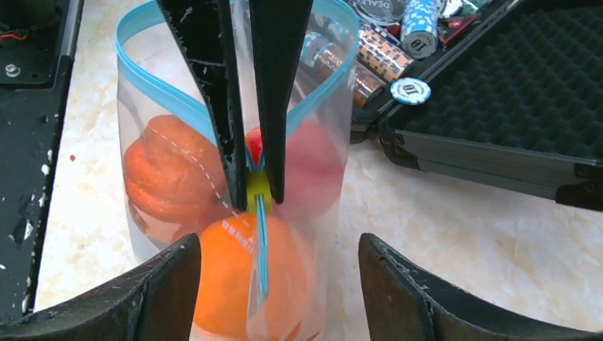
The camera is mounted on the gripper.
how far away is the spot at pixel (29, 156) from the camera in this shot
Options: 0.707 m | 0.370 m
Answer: 0.370 m
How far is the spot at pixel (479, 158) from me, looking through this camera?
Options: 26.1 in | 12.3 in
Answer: 12.3 in
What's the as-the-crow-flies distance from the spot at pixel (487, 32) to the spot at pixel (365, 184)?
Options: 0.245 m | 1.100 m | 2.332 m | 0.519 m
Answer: 0.245 m
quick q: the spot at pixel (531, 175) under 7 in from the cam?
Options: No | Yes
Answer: No
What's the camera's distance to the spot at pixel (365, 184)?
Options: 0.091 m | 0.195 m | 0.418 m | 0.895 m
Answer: 0.418 m
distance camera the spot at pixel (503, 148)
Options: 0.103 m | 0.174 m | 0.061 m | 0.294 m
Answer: 0.294 m
